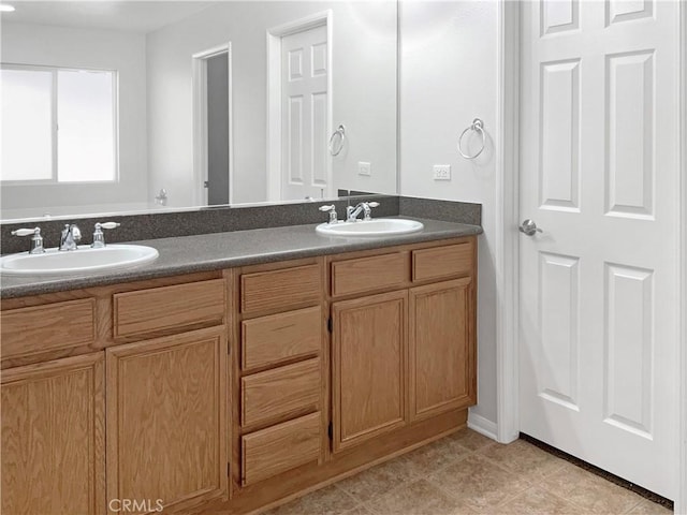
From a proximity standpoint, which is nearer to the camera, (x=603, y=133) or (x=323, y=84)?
(x=603, y=133)

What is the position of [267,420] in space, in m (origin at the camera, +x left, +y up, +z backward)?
(0.26, -0.56, -2.19)

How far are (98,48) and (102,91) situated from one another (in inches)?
5.9

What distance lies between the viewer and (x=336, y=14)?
9.68 feet

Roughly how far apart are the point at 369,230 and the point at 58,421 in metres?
1.52

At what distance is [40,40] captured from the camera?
2.17 meters

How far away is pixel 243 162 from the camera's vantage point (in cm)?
271

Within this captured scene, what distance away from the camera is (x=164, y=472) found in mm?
1970

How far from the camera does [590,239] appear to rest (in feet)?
8.05

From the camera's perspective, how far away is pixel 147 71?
2.42m

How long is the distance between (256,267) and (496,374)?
1.26 metres

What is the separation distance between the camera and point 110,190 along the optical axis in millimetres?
2365

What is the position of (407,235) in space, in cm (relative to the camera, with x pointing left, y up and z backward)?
(-25, 9, -255)

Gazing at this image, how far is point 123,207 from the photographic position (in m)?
2.39

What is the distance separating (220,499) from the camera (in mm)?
2111

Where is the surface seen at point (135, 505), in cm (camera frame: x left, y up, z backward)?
(63, -75, -193)

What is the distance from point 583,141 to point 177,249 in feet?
5.17

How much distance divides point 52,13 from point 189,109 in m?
0.59

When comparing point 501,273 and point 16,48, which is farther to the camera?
point 501,273

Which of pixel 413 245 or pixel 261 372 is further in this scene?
pixel 413 245

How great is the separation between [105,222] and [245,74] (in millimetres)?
865
